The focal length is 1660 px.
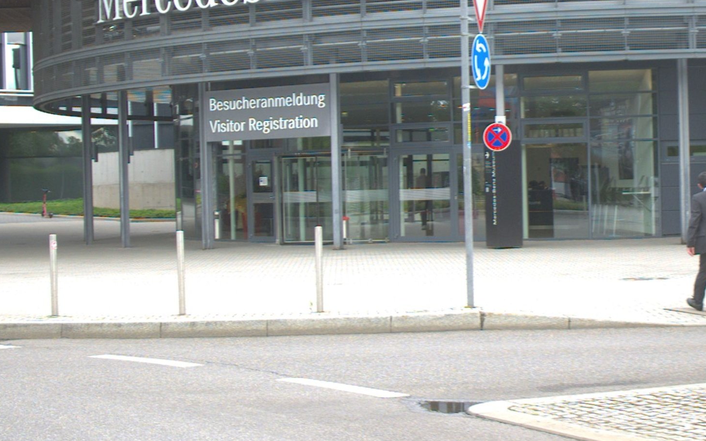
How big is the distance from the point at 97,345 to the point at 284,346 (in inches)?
78.1

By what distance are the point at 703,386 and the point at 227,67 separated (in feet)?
87.8

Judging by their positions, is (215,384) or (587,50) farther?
(587,50)

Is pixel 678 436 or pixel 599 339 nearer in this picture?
pixel 678 436

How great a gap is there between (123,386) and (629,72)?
28.2 meters

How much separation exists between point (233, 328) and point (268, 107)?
73.7ft

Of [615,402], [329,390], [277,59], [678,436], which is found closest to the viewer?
[678,436]

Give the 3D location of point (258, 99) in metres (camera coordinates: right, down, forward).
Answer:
(-2.24, -2.83, 39.29)

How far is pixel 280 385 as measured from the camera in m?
13.0

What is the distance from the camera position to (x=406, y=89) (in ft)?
131

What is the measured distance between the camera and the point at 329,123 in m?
37.9

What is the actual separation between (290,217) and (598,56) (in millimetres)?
9693

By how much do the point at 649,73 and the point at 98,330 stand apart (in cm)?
2467

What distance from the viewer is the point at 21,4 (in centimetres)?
5579

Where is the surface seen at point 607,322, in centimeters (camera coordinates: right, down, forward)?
(258, 103, 1684)

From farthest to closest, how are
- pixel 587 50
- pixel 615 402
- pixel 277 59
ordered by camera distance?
pixel 277 59 → pixel 587 50 → pixel 615 402

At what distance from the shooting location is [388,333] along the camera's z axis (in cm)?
1671

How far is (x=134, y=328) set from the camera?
17.2 m

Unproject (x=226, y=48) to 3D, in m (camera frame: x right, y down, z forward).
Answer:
(-2.91, -3.95, 38.34)

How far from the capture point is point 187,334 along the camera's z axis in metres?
17.0

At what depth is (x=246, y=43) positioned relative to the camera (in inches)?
1498

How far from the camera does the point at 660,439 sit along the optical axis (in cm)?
989

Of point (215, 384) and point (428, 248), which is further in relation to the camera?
point (428, 248)
